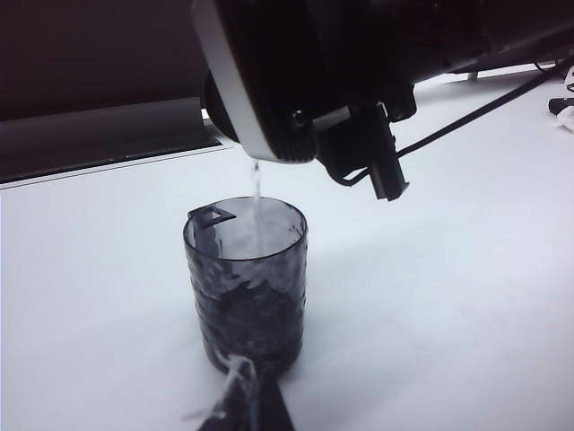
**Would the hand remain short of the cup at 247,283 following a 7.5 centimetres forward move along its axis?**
yep

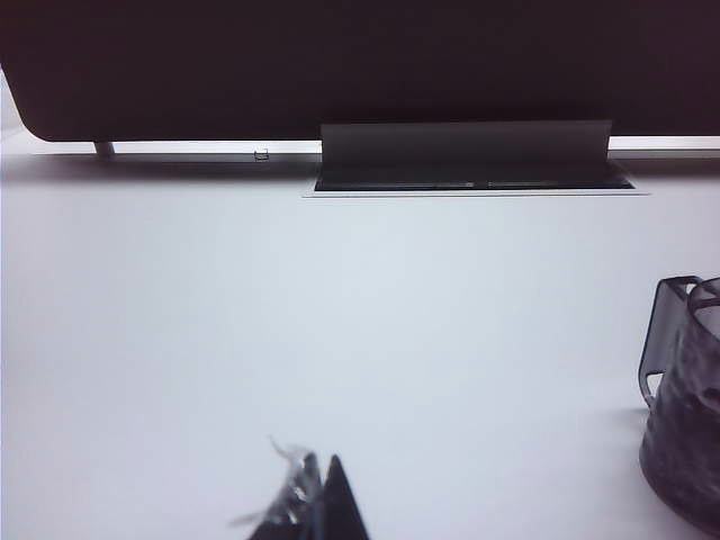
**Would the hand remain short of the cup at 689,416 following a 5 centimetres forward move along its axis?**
yep

